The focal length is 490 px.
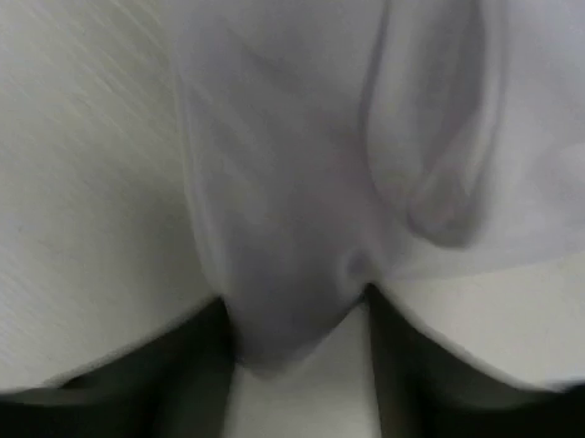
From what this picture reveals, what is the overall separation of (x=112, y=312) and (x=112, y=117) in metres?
0.06

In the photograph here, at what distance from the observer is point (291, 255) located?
5.57 inches

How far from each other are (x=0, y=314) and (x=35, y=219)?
4.0 centimetres

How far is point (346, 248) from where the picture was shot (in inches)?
5.50

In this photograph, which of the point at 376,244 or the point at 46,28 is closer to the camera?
the point at 46,28

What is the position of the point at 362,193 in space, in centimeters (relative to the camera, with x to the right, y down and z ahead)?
(1.9, -0.7, 13.4)

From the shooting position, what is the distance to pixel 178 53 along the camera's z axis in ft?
0.39

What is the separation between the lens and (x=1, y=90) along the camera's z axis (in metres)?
0.12

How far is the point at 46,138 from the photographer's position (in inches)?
5.10

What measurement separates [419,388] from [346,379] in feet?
0.31

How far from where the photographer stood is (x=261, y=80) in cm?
12.3

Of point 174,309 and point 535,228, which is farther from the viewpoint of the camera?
point 174,309

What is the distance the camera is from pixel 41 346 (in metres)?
0.16

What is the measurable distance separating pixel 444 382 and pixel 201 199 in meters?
0.08

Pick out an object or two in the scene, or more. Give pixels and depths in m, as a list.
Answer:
- white t-shirt [301,120]: 0.127 m

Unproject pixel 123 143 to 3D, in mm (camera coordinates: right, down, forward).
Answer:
(-43, -19, 129)

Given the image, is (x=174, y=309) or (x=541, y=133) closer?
(x=541, y=133)

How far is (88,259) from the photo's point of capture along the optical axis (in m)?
0.15
